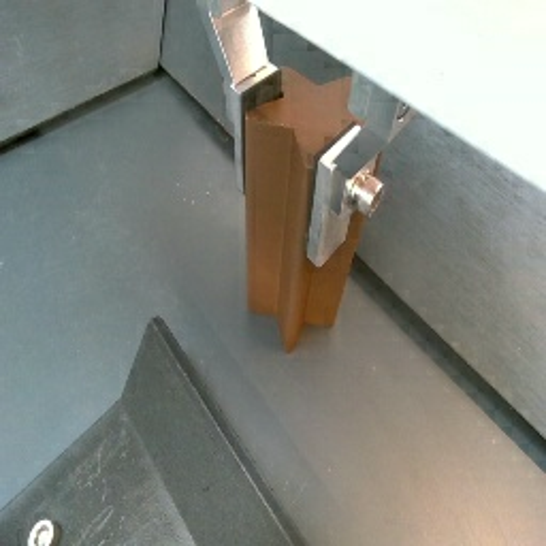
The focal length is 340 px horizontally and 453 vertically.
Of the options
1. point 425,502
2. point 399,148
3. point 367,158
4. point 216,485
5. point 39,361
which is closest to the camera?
point 367,158

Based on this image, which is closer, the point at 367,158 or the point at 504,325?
the point at 367,158

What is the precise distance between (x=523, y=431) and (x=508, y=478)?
0.075ft

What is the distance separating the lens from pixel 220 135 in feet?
0.940

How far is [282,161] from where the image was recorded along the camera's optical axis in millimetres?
140

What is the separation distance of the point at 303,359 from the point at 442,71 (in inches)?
5.69

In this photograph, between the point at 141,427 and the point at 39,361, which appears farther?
the point at 39,361

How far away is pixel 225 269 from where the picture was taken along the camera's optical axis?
21.9cm

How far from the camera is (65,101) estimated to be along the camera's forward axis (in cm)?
28.2

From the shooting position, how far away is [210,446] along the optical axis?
0.136m

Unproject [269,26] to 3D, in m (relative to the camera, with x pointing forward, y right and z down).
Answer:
(0.253, 0.002, -0.142)

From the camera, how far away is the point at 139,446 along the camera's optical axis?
15.9cm

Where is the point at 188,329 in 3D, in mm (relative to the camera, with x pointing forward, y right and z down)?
(197, -46, 24)

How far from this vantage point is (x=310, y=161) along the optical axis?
0.125 meters

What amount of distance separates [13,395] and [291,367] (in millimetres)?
148

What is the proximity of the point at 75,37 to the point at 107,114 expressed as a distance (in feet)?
0.168

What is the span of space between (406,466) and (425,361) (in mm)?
49

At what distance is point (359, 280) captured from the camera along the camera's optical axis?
0.722 ft

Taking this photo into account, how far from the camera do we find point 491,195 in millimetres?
181

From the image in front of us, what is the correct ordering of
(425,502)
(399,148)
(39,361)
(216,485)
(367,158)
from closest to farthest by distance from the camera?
1. (367,158)
2. (216,485)
3. (425,502)
4. (39,361)
5. (399,148)

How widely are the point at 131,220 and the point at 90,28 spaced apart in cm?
15.2

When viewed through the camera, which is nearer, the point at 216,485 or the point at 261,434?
the point at 216,485

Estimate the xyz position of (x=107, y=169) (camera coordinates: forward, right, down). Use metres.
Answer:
(0.261, -0.125, -0.062)
